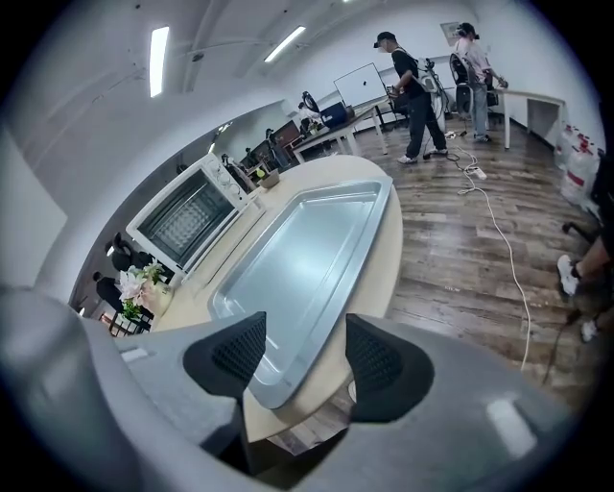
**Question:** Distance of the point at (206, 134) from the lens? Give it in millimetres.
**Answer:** 2616

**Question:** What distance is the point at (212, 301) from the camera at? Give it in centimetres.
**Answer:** 21.8

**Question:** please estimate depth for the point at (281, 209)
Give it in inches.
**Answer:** 12.4

